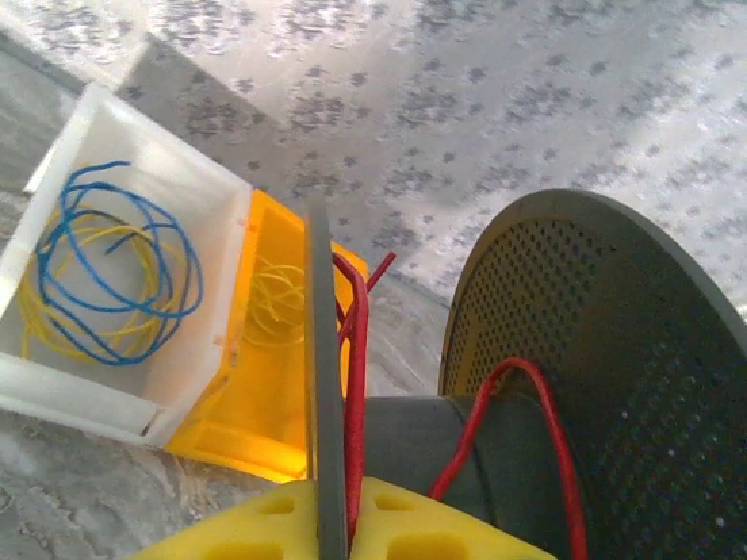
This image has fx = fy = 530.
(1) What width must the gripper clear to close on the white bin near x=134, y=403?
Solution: To fit around the white bin near x=134, y=403, the fingers should spread 12.0 centimeters.
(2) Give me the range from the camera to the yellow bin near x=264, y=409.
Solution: The scene depth at the yellow bin near x=264, y=409 is 41.3 centimeters.
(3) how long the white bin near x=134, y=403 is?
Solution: Measured end to end, the white bin near x=134, y=403 is approximately 18.6 centimeters.
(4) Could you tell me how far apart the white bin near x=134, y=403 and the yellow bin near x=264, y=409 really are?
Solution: The real-world distance between the white bin near x=134, y=403 and the yellow bin near x=264, y=409 is approximately 13.2 centimeters.
